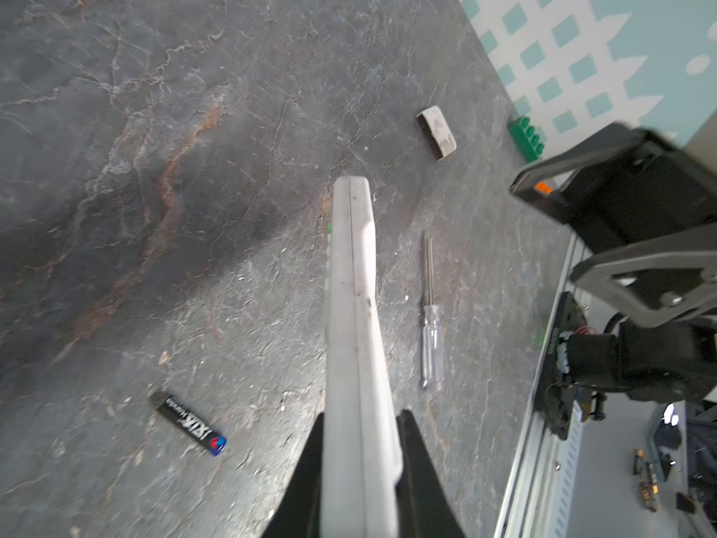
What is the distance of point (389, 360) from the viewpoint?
266 mm

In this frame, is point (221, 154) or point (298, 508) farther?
point (221, 154)

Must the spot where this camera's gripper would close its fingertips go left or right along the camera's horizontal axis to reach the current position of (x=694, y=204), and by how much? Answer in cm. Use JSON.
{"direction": "right", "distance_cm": 18.1}

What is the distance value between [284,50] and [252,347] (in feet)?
0.76

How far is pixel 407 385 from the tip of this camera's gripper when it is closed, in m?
0.19

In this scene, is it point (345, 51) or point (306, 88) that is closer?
point (306, 88)

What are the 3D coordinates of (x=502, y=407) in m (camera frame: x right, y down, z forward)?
(0.163, 0.146, 0.343)

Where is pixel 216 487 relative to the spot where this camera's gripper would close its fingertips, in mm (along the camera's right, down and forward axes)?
(-83, 71, 85)

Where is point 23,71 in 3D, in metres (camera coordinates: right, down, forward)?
(-0.180, -0.099, 0.161)

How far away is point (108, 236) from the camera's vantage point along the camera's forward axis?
0.17 metres

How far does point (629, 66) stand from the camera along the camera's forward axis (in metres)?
0.43

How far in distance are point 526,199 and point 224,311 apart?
206 millimetres

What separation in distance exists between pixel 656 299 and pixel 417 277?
17.4 cm

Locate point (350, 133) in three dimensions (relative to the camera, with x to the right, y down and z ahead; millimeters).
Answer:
(-7, -121, 283)

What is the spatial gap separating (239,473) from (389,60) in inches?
15.09

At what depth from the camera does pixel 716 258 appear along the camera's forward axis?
134mm

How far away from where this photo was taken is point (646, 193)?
17.9 cm

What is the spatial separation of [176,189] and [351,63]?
0.21 metres

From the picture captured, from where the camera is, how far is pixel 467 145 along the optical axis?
1.300 ft

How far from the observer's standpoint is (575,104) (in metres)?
0.49

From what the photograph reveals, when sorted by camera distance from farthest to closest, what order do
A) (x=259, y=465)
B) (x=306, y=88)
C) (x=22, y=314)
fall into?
(x=306, y=88) > (x=259, y=465) > (x=22, y=314)

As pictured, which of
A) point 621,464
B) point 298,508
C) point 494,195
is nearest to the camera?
point 298,508

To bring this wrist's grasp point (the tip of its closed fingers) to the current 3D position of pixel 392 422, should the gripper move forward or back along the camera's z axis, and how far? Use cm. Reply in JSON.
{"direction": "back", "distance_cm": 2.7}

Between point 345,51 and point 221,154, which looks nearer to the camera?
point 221,154

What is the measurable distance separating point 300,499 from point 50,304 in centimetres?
17.2

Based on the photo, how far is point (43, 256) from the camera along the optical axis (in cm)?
15.5

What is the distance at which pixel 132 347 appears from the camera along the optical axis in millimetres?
169
